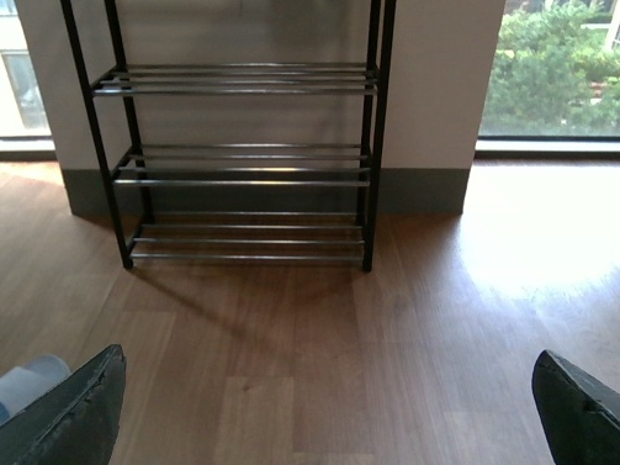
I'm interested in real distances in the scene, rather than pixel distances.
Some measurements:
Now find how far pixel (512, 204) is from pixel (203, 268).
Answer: about 30.9 inches
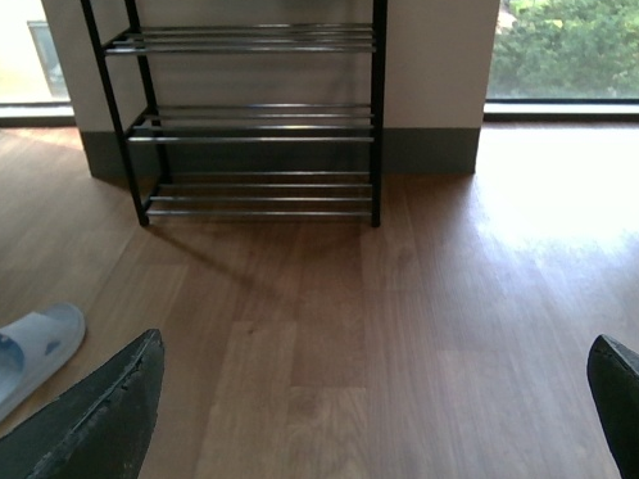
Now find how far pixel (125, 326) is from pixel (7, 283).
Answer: about 11.0 inches
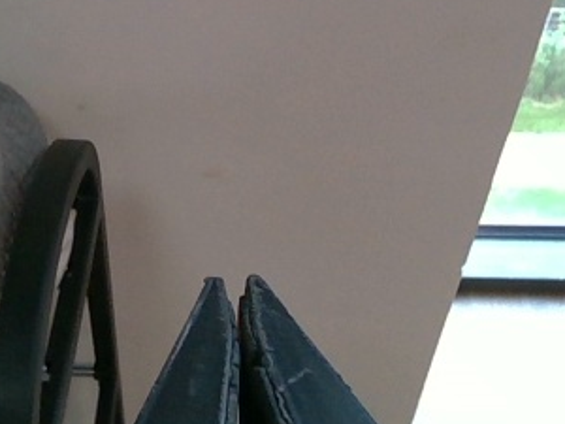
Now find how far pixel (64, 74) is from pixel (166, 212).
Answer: about 4.4 inches
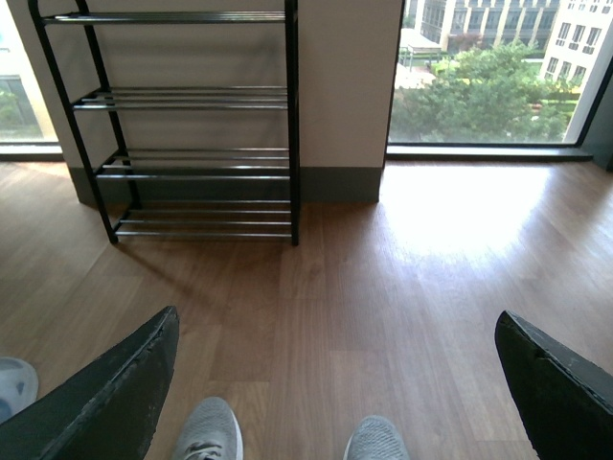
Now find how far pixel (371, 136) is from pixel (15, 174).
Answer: about 50.6 inches
